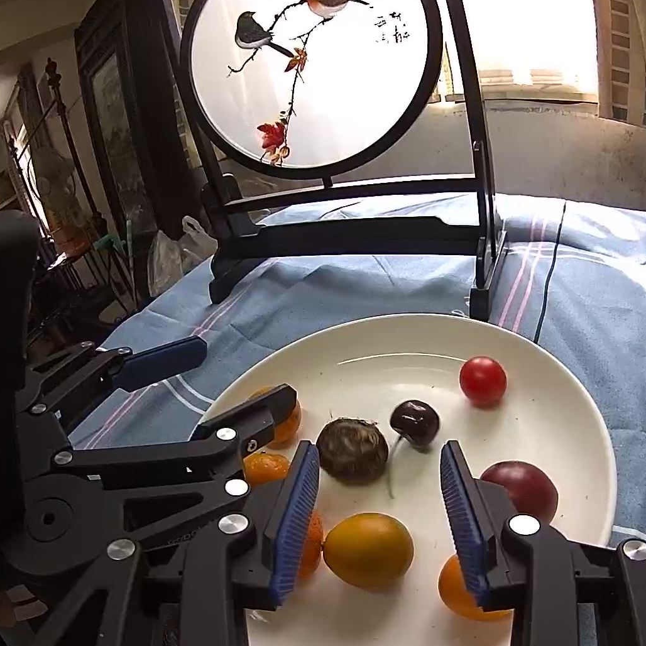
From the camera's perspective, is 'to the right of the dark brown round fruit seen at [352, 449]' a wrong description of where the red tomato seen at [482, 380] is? no
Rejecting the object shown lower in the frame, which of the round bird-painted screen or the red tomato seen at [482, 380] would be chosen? the round bird-painted screen
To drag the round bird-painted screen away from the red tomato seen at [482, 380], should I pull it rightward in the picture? no
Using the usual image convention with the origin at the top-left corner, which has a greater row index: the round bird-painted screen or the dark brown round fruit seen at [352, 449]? the dark brown round fruit
